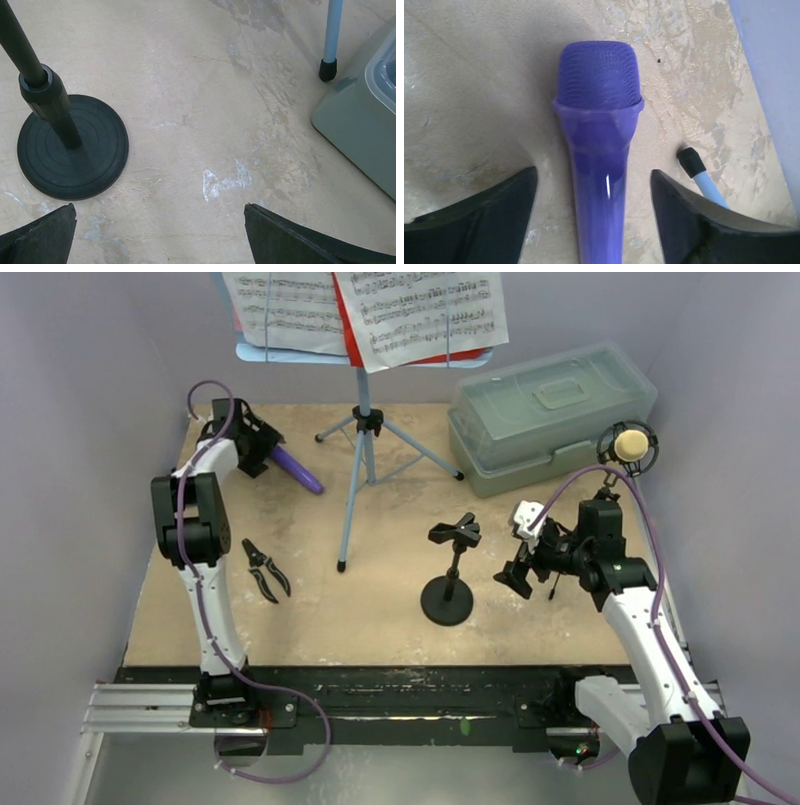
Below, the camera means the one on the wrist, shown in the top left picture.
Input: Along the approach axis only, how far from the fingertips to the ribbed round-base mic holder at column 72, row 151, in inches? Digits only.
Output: 4.8
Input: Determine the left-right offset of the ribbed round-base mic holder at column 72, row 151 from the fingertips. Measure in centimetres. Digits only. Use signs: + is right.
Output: -8.6
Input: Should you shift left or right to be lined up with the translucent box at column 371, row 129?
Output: right
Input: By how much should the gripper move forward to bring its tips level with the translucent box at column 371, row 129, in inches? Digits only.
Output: 4.9
